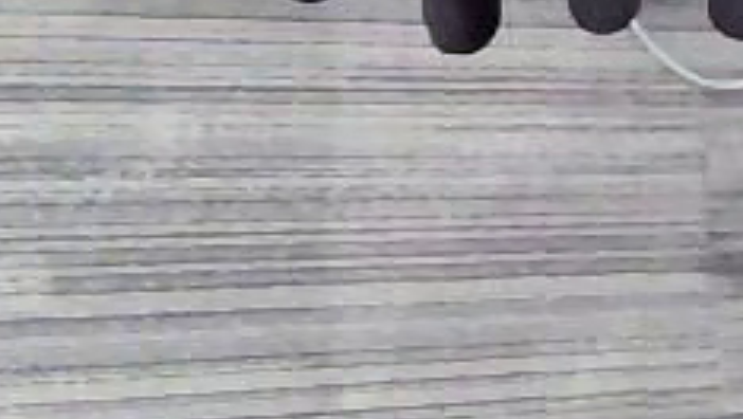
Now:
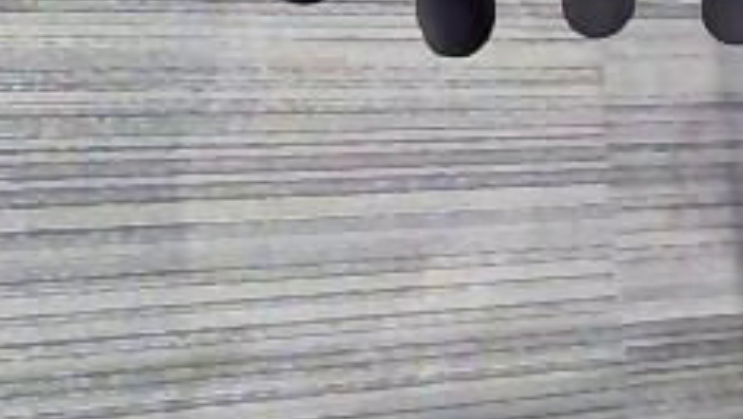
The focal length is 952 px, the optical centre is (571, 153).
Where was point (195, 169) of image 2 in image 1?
[312, 254]
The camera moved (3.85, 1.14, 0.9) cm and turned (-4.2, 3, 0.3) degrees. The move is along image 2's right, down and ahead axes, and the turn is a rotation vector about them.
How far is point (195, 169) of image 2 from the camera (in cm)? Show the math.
Same point in image 1: (312, 254)
Lens distortion: small
With the camera's turn undone = (312, 254) rotated by (4.2, -3, -0.3) degrees = (259, 186)
Shift in x = 259 - 195 = 64 px
Pixels from centre = 259 - 571 = -312 px
Depth = (focal length * move right - pixels from centre * move ahead) / shift = (952 * 3.85 - (-312) * 0.9) / 64 = (3665.2 - (-280.8)) / 64 = 3946 / 64 = 61.7 cm
